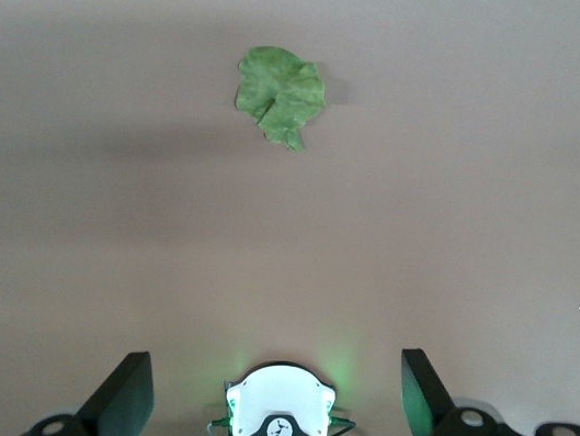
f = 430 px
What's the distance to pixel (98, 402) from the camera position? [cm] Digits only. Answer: 11.9
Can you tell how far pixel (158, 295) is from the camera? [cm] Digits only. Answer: 64.8
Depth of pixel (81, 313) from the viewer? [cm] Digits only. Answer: 66.6
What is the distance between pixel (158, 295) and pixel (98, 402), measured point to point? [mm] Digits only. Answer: 551
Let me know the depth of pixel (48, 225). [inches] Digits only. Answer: 23.1
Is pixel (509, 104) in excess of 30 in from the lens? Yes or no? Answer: No
